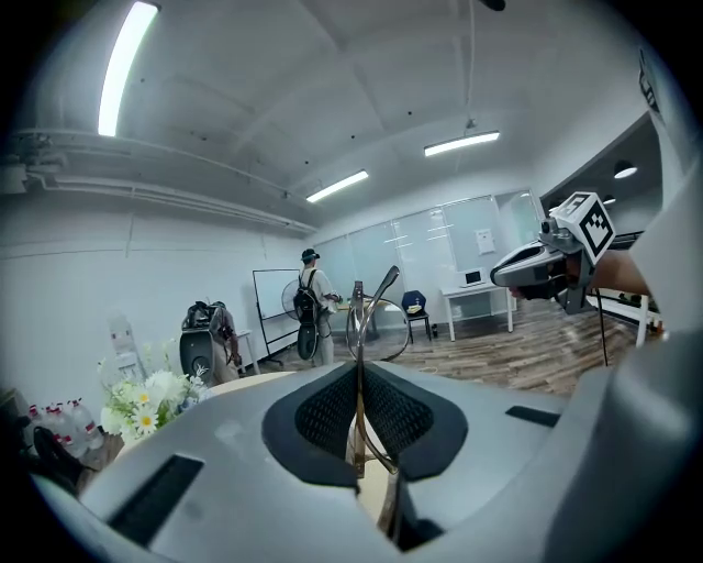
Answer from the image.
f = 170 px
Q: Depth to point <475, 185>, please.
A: Approximately 263 centimetres.
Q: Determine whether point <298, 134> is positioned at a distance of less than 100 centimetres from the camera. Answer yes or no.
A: no
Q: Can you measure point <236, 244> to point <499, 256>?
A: About 484 centimetres, straight-line.
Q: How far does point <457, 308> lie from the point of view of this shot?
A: Estimated at 286 centimetres.
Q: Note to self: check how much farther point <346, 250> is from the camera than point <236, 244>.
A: About 122 centimetres.
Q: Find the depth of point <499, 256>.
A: It's about 254 centimetres away.
